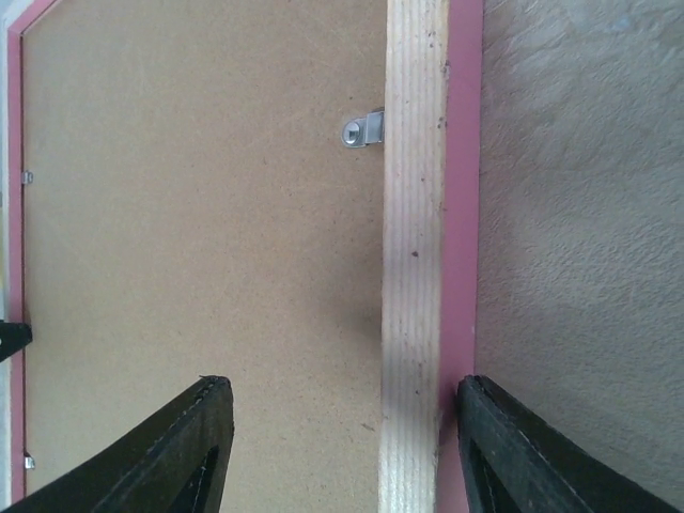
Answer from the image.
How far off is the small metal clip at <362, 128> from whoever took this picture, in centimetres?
11.1 cm
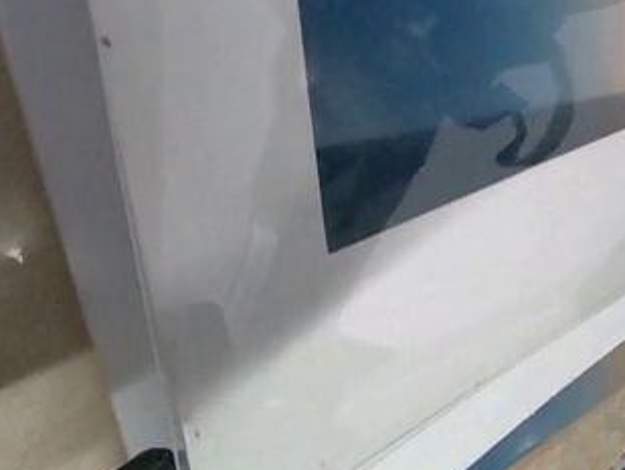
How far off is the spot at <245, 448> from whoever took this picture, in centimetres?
13.1 cm
